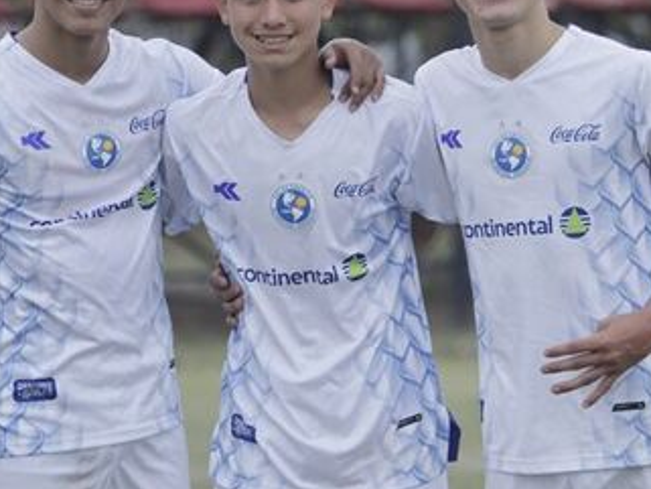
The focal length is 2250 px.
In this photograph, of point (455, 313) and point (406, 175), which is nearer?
point (406, 175)

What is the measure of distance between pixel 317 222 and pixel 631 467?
79 centimetres

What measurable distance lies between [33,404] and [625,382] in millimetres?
1180

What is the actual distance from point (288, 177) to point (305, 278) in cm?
21

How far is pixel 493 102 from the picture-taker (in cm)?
454

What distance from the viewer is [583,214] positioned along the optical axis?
4456 millimetres

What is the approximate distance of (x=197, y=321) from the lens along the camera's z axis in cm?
1262

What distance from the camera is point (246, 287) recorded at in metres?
4.63

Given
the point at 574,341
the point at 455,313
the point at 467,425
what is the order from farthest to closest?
the point at 455,313 > the point at 467,425 > the point at 574,341

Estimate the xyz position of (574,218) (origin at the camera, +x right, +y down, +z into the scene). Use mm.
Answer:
(493, -52, 4456)

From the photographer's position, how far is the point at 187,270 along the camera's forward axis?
47.1ft

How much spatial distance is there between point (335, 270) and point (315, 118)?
1.08 ft

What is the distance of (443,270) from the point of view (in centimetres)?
1388

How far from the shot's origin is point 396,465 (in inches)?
179

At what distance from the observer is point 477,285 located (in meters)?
4.57

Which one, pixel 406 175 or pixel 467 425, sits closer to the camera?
pixel 406 175

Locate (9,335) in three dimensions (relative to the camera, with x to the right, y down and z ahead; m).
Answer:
(-0.64, 0.18, 4.55)

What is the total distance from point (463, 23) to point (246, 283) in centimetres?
775

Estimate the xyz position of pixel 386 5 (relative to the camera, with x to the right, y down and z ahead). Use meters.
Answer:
(0.37, -1.45, 13.63)

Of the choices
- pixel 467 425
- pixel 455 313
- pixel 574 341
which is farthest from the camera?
pixel 455 313

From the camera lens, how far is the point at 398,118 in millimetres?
4669

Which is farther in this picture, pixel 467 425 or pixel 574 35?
pixel 467 425

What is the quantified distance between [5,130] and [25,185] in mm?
118
